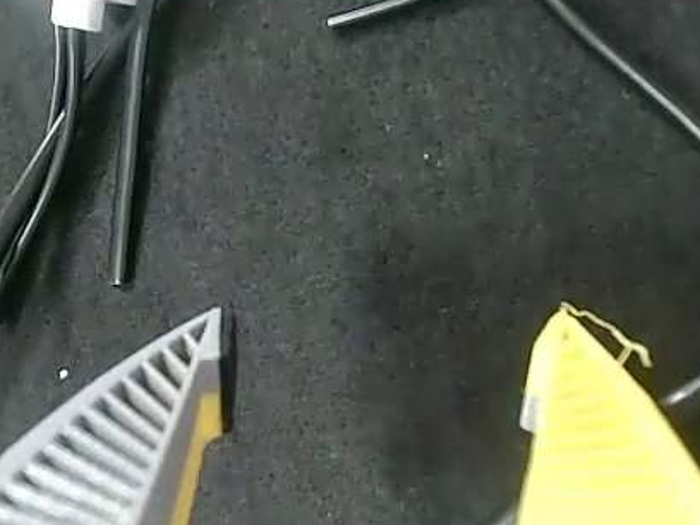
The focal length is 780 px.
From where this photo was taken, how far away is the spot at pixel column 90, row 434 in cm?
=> 9.6
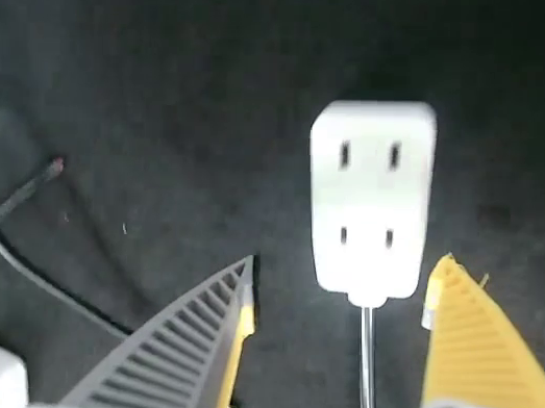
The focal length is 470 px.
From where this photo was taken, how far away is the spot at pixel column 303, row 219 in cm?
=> 15.3
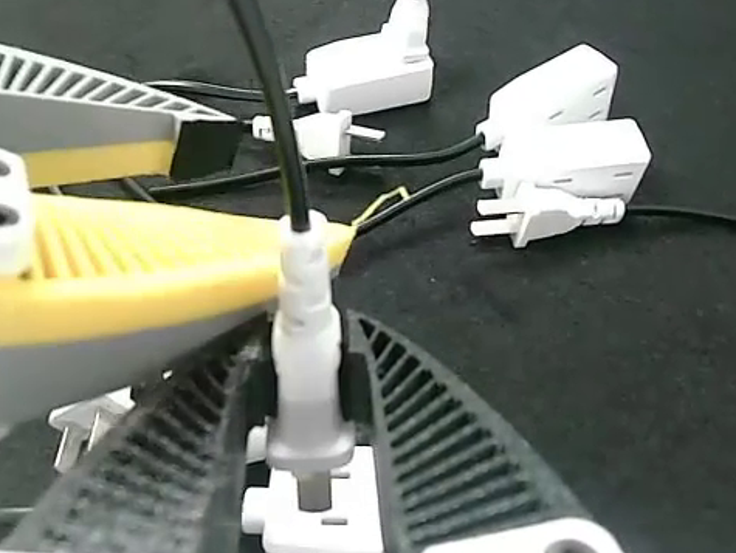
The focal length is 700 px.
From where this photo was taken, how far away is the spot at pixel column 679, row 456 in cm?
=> 20.8
